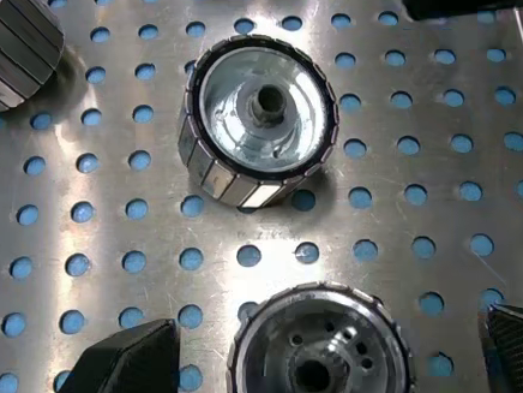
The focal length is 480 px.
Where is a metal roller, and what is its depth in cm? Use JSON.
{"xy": [259, 113], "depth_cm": 11.0}
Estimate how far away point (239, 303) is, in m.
0.11
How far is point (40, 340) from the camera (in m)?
0.11
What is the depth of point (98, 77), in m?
0.13
